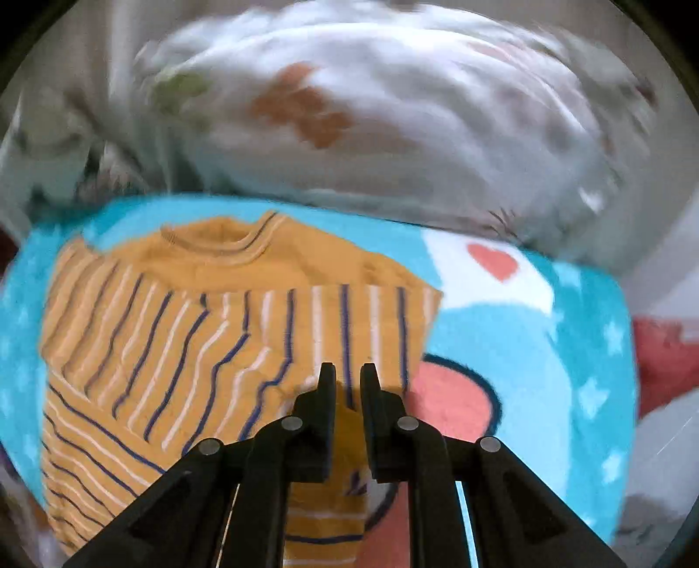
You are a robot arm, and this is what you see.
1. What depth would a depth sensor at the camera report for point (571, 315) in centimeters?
Around 24.8 cm
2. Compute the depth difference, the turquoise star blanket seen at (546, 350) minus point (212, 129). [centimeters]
Around 4.4 cm
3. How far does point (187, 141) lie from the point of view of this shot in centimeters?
Around 18.8 cm
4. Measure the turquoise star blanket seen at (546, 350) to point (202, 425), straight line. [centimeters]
Around 32.5 cm
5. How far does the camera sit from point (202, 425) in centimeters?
Around 17.5 cm
